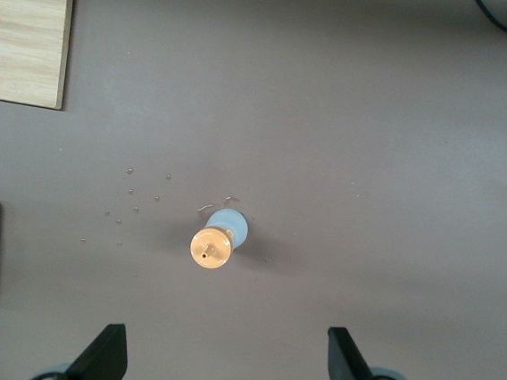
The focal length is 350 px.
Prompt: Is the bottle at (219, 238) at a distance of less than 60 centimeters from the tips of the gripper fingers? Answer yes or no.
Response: yes

